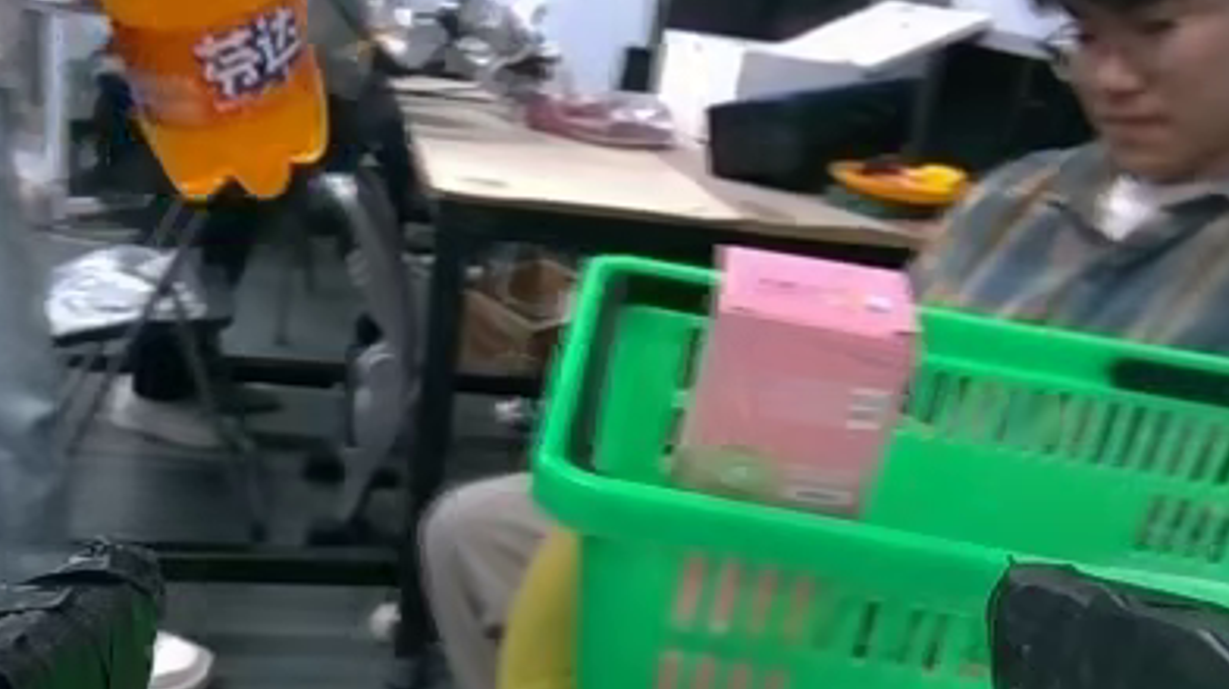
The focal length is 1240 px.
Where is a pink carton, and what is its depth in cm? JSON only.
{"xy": [810, 346], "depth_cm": 45.9}
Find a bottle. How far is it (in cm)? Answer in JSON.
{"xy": [211, 42], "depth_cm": 36.2}
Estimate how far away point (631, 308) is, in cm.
70.6
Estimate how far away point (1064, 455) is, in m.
0.674
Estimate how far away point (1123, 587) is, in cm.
8.7
